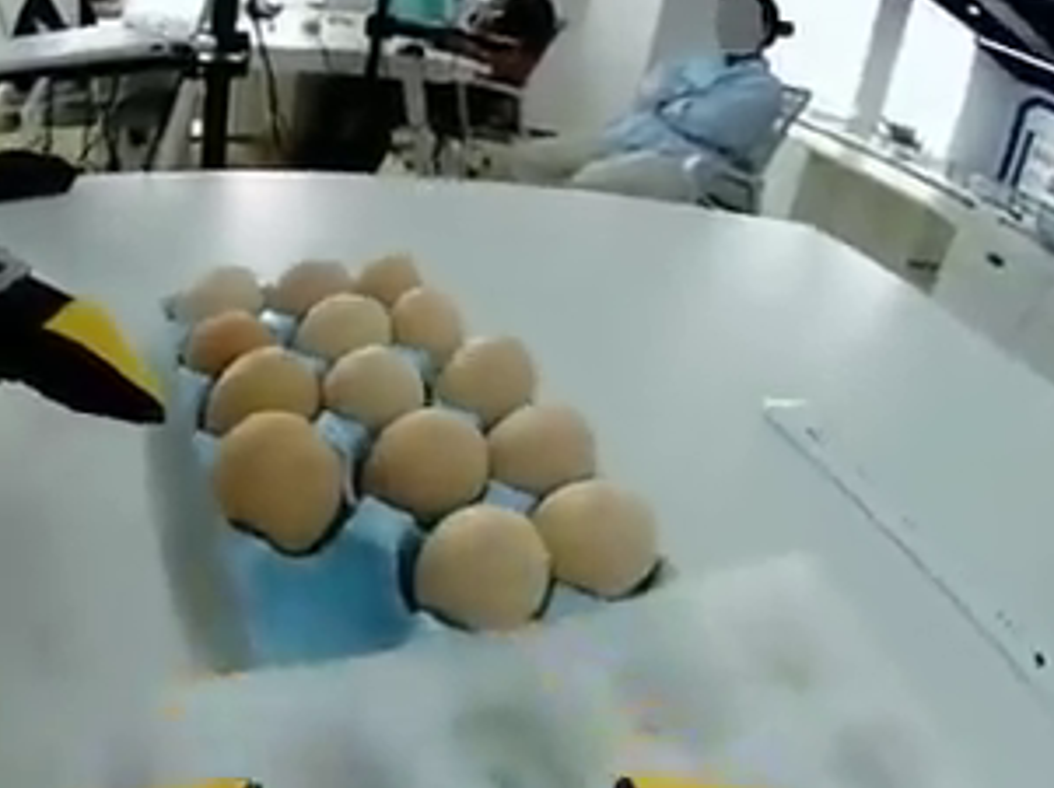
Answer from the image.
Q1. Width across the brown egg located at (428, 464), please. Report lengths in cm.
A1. about 4.0 cm

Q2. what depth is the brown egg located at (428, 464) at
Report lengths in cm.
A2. about 24.9 cm

